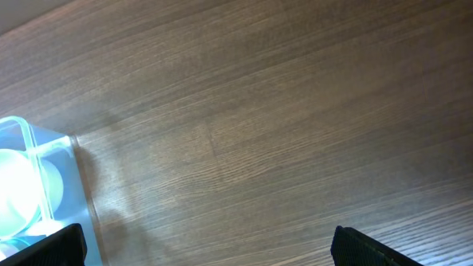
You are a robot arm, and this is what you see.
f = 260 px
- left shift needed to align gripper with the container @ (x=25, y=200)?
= yep
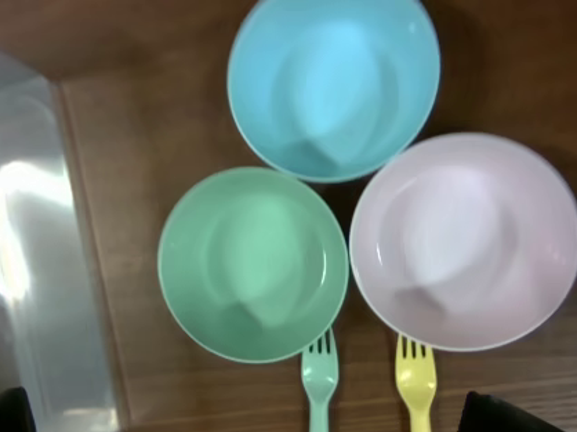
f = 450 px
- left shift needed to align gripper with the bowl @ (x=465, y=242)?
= nope
